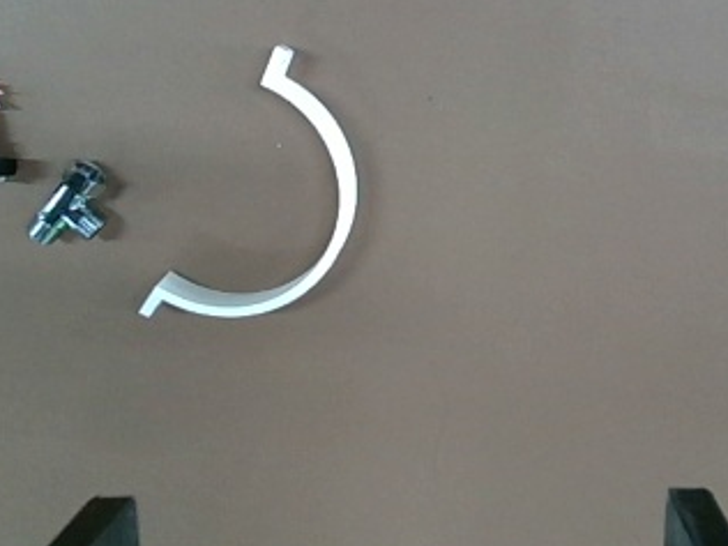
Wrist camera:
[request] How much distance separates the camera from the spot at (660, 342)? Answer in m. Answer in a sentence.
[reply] Measured from the camera, the spot at (660, 342) is 0.578 metres away.
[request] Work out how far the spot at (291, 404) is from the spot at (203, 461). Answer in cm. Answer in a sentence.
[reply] Measured in 3D, the distance from the spot at (291, 404) to the spot at (203, 461) is 7.5 centimetres.
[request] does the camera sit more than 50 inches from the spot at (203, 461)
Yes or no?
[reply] no
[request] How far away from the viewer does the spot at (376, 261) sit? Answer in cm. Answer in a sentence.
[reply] The camera sees the spot at (376, 261) at a depth of 58.4 centimetres.
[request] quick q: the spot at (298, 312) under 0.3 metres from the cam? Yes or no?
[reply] no
